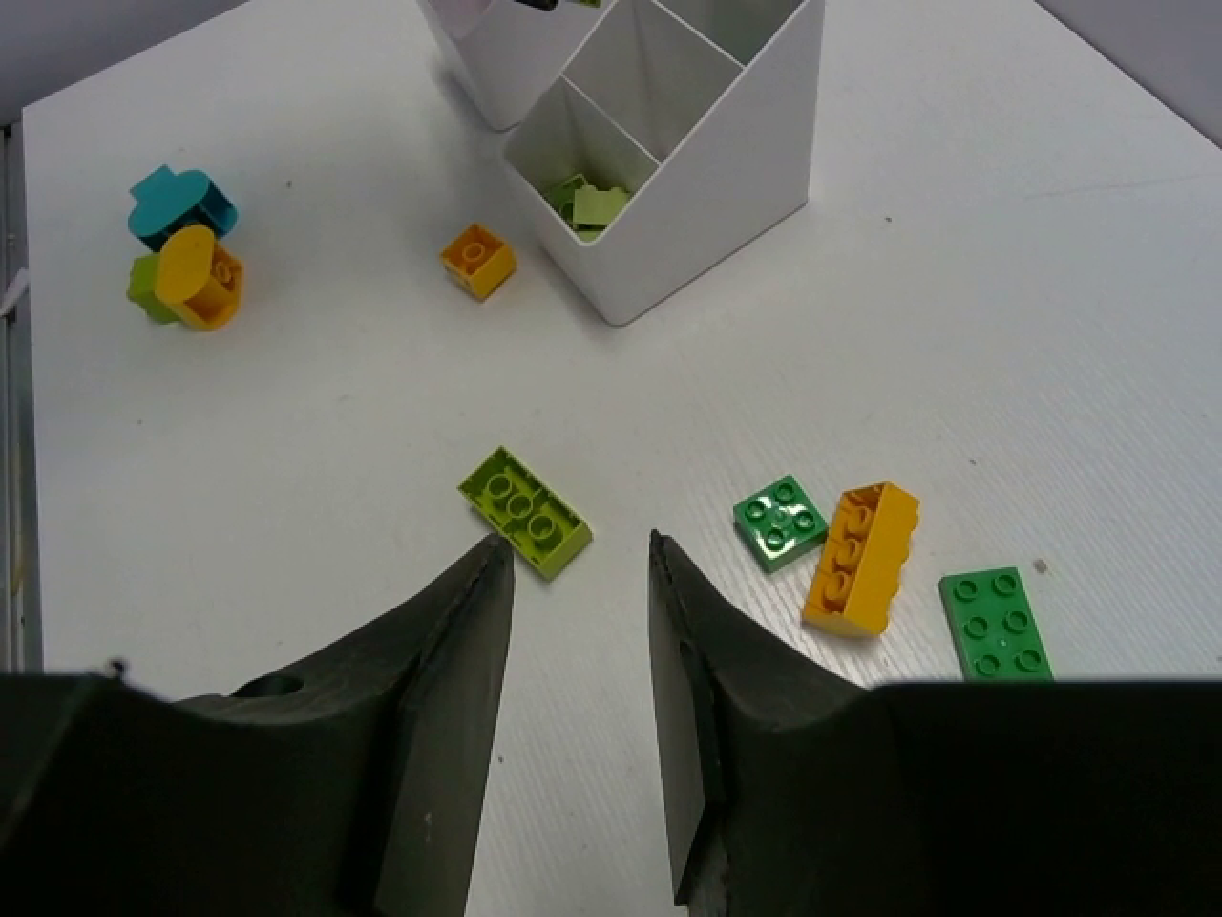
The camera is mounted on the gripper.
### Would a 2 cm slot accommodate the small orange lego near (478, 258) widthwise?
no

### Check whether the green brick near (778, 520) measures more than 7 cm from side to side.
no

### Distance of the small green lego near (506, 495) relative to the small orange lego near (478, 258) in centimeters? Digits only.
15.5

### Where along the depth axis is the small green lego near (506, 495), counting from the camera in centimeters? Digits only.
37.1

### Along the viewing direction, how far away is the small orange lego near (478, 258) in centimeters? Digits only.
43.9

